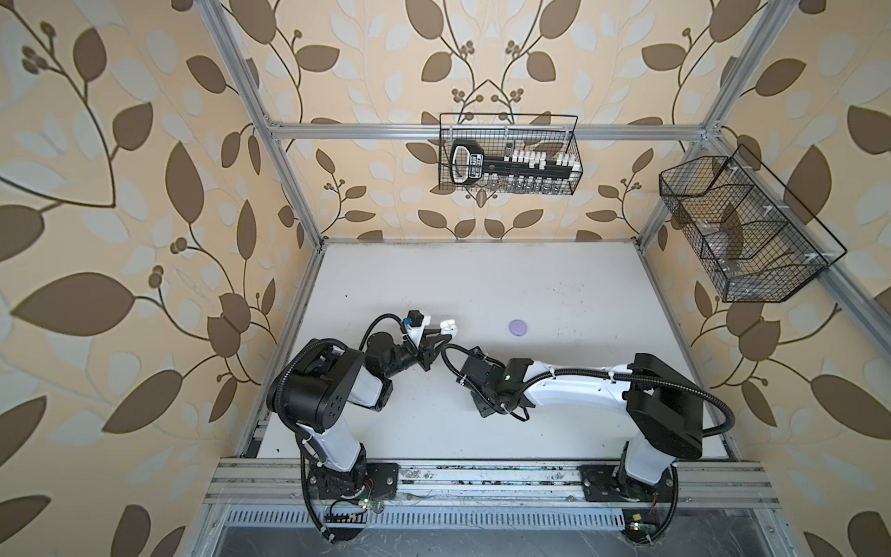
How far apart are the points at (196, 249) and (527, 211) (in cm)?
91.4
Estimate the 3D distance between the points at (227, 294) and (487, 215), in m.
0.788
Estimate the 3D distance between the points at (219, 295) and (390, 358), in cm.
42.2
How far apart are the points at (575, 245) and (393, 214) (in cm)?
64.8
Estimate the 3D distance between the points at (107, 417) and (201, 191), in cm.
44.7
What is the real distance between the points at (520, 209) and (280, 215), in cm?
76.4
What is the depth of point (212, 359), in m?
0.760
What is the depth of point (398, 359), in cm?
78.8
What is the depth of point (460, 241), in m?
1.254
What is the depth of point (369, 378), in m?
0.653
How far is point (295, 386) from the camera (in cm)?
48.7
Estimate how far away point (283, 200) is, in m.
1.076
